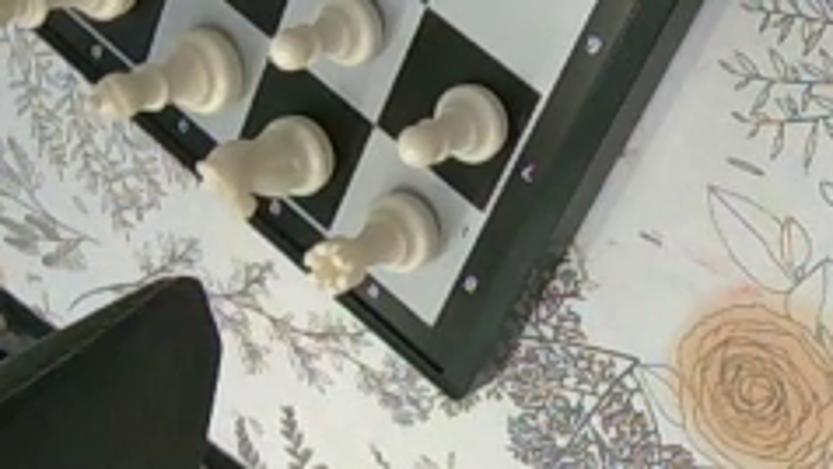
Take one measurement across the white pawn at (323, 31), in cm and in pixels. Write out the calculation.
Actual size ~ 2.1 cm
Endpoints: (280, 34), (384, 27)
Apparent size = sqrt((384 - 280)**2 + (34 - 27)**2) = 104 px
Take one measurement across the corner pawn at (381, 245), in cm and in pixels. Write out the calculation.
Actual size ~ 2.9 cm
Endpoints: (320, 286), (433, 211)
Apparent size = sqrt((433 - 320)**2 + (286 - 211)**2) = 136 px
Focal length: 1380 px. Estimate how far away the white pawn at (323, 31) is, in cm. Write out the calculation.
Distance = focal length * actual size / apparent size = 1380 * 2.1 / 104 = 27.9 cm
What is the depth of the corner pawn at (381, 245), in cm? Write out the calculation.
Distance = focal length * actual size / apparent size = 1380 * 2.9 / 136 = 29.4 cm
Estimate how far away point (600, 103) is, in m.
0.27
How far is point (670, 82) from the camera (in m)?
0.27
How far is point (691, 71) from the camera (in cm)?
27.2
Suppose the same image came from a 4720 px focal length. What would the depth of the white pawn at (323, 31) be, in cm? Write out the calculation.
Distance = focal length * actual size / apparent size = 4720 * 2.1 / 104 = 95.3 cm
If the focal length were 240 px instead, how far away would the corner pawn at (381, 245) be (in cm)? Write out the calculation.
Distance = focal length * actual size / apparent size = 240 * 2.9 / 136 = 5.1 cm
